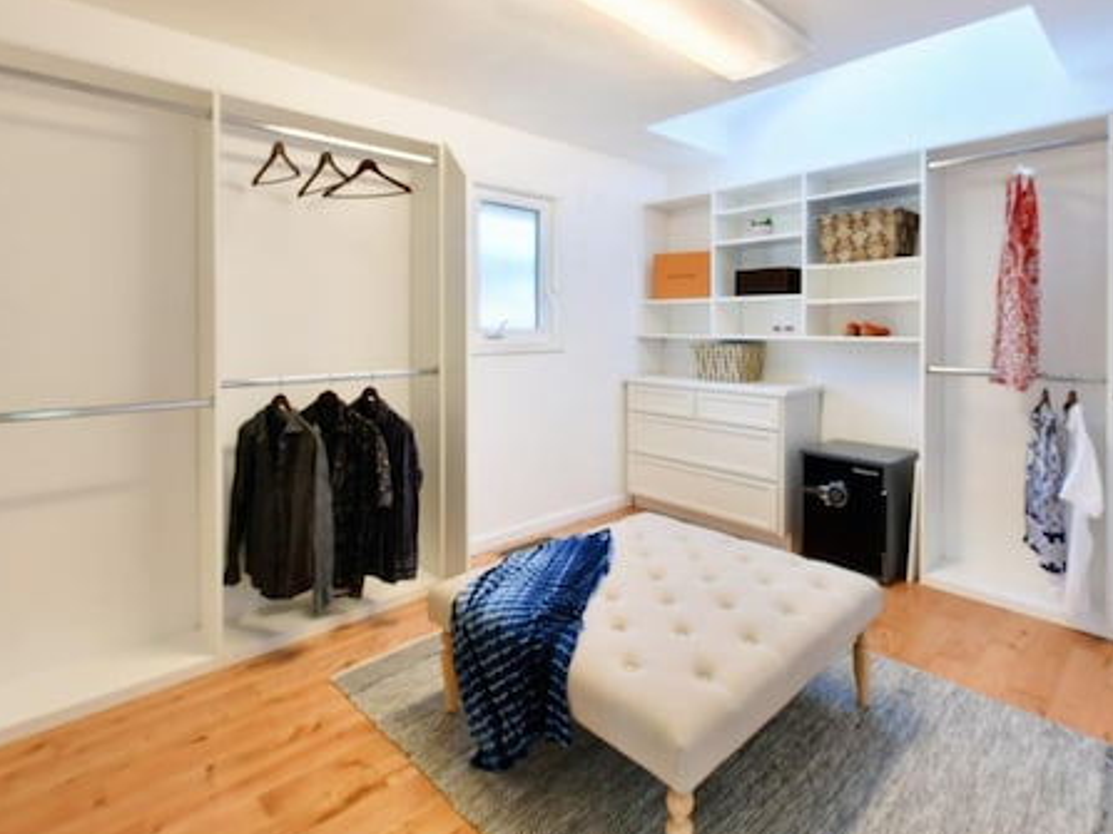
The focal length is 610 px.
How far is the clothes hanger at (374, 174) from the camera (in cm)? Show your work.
Edge pixels: (322, 193), (412, 191)
Real size ≈ 38.5 cm
Apparent size = √((412 - 322)² + (193 - 191)²) = 90 px
Depth = focal length · real size / apparent size = 610 · 38.5 / 90 = 260.9 cm
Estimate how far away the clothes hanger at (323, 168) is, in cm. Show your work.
Edge pixels: (296, 196), (345, 171)
Real size ≈ 22.7 cm
Apparent size = √((345 - 296)² + (196 - 171)²) = 55 px
Depth = focal length · real size / apparent size = 610 · 22.7 / 55 = 251.8 cm
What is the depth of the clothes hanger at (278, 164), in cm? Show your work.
Edge pixels: (251, 176), (301, 176)
Real size ≈ 20.3 cm
Apparent size = 301 - 251 = 50 px
Depth = focal length · real size / apparent size = 610 · 20.3 / 50 = 247.7 cm
